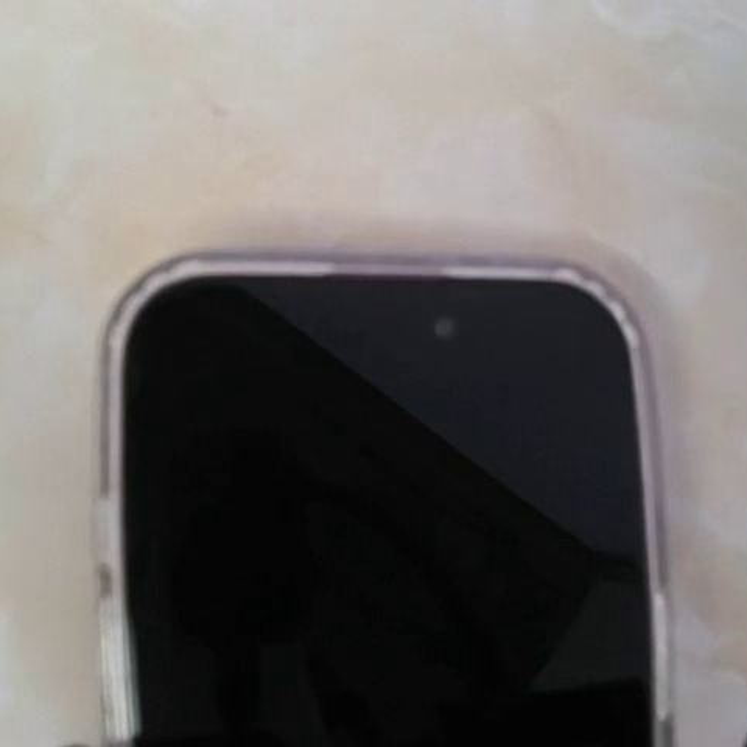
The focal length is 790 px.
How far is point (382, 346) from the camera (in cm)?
10.4
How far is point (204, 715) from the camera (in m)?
0.09
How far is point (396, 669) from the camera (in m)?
0.10
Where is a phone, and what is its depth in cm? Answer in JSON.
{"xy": [378, 501], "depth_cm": 10.0}
